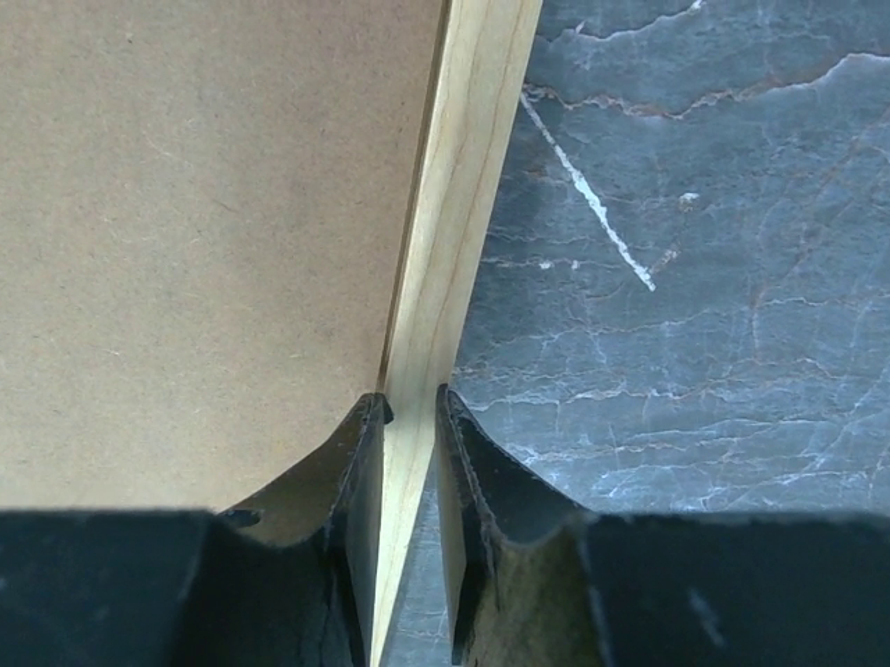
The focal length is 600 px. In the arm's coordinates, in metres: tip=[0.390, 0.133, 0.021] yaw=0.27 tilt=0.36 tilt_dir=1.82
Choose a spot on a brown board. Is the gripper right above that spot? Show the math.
Brown board: pixel (125, 166)
Going straight down, the gripper lands at: (409, 387)
Error right in the picture ≈ -0.059 m
Error up in the picture ≈ 0.057 m
Picture right, in the arm's axes = (cos(yaw), sin(yaw)) = (cos(0.27), sin(0.27)) = (0.964, 0.267)
Picture up, in the arm's axes = (-sin(yaw), cos(yaw)) = (-0.267, 0.964)
Move = error right × picture right + error up × picture up = -0.059 × (0.964, 0.267) + 0.057 × (-0.267, 0.964) = (-0.072, 0.039) m
New position = tip + move = (0.390, 0.133) + (-0.072, 0.039) = (0.318, 0.172) m
Distance to move = √((-0.072)² + 0.039²) = 0.082 m
Lined up (within 0.02 m)? 0.082 ≥ 0.02, so no
